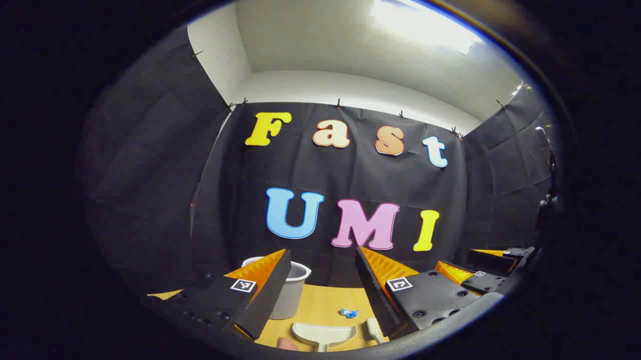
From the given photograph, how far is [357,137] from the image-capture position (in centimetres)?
100.5

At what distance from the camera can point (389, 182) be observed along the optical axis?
90.2 centimetres

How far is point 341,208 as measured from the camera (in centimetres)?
87.3

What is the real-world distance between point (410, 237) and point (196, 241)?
144.9 cm

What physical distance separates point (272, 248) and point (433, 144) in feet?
4.57

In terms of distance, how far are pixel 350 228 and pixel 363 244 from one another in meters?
0.13

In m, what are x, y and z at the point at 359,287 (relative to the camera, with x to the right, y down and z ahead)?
(0.239, 0.719, 0.755)

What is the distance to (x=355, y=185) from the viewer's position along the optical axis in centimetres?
90.9

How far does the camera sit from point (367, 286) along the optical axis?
8.9cm

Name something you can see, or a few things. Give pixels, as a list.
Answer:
- ceiling light [425, 22]

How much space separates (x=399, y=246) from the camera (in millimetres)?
792

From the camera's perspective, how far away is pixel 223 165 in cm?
100.1

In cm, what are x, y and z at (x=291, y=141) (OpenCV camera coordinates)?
(-18.8, -31.7, 102.9)

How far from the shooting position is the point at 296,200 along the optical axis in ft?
2.97

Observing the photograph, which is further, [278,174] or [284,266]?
[278,174]

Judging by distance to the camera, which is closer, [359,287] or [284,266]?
[284,266]

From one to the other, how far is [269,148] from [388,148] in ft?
2.61

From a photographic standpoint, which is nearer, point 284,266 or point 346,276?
point 284,266
